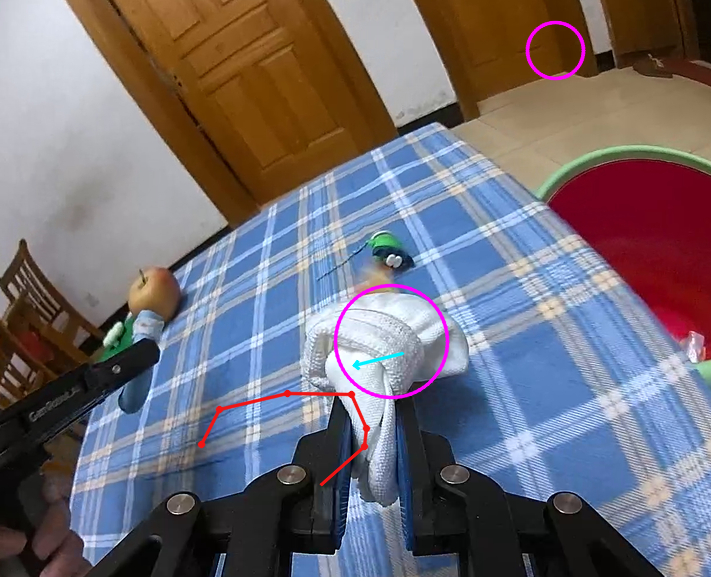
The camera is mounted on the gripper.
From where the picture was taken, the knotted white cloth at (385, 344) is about eleven centimetres away.
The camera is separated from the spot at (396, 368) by eleven centimetres.
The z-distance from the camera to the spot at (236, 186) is one hundred ninety centimetres.
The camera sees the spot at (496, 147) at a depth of one hundred forty centimetres.
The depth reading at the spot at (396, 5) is one hundred twenty-eight centimetres.
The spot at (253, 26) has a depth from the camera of one hundred forty-two centimetres.
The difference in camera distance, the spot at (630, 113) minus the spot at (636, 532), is one hundred seven centimetres.
